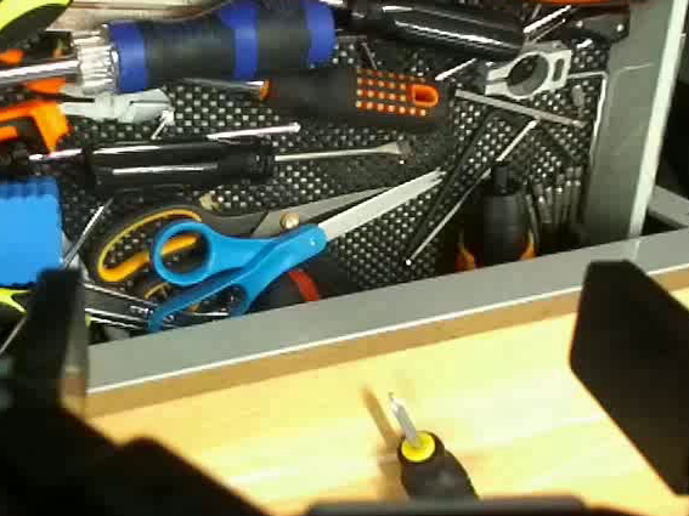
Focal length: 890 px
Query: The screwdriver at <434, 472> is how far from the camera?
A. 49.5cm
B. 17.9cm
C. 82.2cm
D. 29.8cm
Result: A.
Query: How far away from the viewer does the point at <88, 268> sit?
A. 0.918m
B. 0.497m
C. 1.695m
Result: B.
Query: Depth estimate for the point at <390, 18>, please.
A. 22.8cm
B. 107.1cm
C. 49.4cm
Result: C.
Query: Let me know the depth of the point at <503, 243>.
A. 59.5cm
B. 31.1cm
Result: A.
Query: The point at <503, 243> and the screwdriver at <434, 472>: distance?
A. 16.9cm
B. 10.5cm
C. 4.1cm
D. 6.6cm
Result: A.
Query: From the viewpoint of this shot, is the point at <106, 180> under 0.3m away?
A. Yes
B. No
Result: B.
